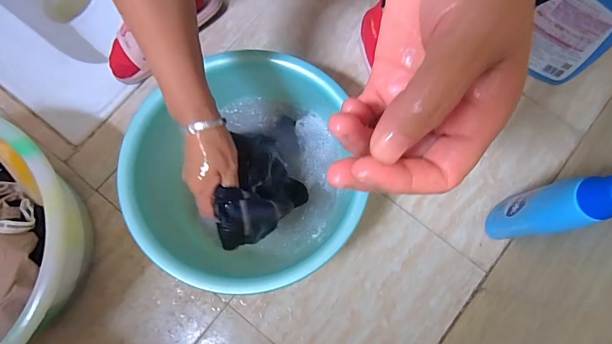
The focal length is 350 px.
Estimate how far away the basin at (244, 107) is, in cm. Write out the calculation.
Endpoints: (116, 194), (368, 194)
True size: about 38.9 cm
Apparent size = 368 - 116 = 252 px
Distance = focal length * true size / apparent size = 350 * 38.9 / 252 = 54.0 cm
